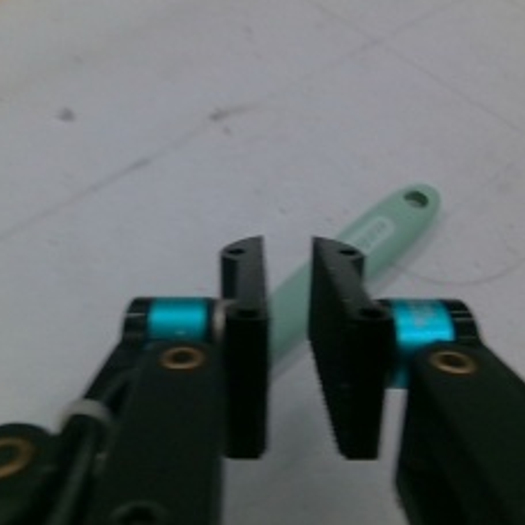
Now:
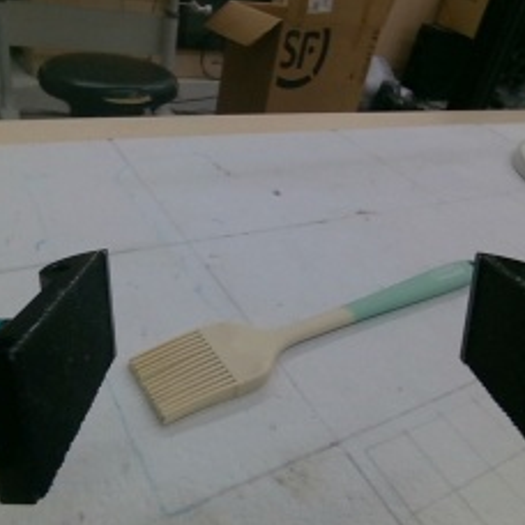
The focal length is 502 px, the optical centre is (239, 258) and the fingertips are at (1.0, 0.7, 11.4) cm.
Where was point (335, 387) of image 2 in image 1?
out of view
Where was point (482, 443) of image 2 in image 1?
out of view
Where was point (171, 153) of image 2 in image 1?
out of view
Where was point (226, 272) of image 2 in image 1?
out of view
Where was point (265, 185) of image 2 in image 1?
[49, 103]
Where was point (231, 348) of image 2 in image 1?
out of view
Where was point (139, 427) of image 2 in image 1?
out of view
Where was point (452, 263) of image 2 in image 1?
[381, 205]
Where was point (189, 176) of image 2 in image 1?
out of view
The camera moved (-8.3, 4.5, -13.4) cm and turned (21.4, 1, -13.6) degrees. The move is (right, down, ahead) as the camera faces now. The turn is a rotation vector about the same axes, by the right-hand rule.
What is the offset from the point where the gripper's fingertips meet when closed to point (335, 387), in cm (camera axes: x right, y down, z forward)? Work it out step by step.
In image 1: out of view, so can't triangulate
Depth by eye ≈ 19.2 cm
Right of the camera = (x - centre x) * depth / focal length = (335 - 239) * 19.2 / 502 = 3.7 cm
Down from the camera = (y - centre y) * depth / focal length = (387 - 258) * 19.2 / 502 = 4.9 cm
Offset = (right, down, depth) - fingertips = (3.7, 4.9, 19.2) - (1.0, 0.7, 11.4) = (2.7, 4.2, 7.8) cm
Between the fingers? no
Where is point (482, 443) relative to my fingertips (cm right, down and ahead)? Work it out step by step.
In image 1: out of view, so can't triangulate
Depth by eye ≈ 18.1 cm
Right of the camera = (x - centre x) * depth / focal length = (482 - 239) * 18.1 / 502 = 8.8 cm
Down from the camera = (y - centre y) * depth / focal length = (443 - 258) * 18.1 / 502 = 6.7 cm
Offset = (right, down, depth) - fingertips = (8.8, 6.7, 18.1) - (1.0, 0.7, 11.4) = (7.8, 6.0, 6.7) cm
Between the fingers? no
